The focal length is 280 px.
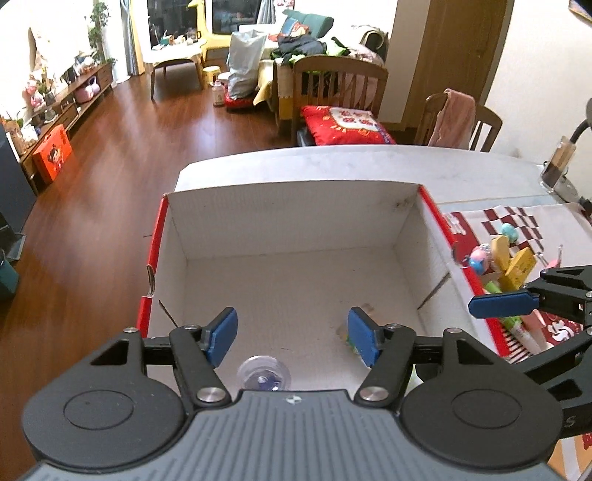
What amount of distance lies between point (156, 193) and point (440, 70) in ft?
7.82

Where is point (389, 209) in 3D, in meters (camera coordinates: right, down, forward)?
(0.112, -0.043, 0.304)

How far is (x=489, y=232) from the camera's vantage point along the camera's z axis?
39.8cm

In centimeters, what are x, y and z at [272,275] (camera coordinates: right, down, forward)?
(-2.3, 3.3, 31.7)

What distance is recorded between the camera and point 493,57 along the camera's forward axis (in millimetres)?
1622

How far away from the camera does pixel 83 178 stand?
61.55 inches

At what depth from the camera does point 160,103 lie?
2376 millimetres

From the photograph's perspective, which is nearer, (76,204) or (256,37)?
(76,204)

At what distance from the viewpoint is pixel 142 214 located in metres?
1.38

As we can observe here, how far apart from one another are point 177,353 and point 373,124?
45.75 inches

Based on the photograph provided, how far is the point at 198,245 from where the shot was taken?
0.30 m

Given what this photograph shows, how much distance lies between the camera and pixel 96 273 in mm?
1113

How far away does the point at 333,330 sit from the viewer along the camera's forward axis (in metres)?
0.28

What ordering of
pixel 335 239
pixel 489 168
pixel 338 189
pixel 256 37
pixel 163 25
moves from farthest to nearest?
pixel 163 25 → pixel 256 37 → pixel 489 168 → pixel 335 239 → pixel 338 189

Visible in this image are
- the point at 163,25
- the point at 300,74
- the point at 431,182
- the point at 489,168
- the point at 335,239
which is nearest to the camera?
the point at 335,239

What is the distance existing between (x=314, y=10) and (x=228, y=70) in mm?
1366

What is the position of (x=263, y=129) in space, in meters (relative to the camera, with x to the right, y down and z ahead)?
(-0.221, -0.896, 1.988)

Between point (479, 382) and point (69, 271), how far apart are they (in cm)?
159.7

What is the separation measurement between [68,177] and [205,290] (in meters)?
2.15

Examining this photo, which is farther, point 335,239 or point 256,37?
point 256,37

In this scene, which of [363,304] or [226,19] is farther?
[226,19]

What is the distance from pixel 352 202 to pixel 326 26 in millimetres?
2727

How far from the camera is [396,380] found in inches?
2.58
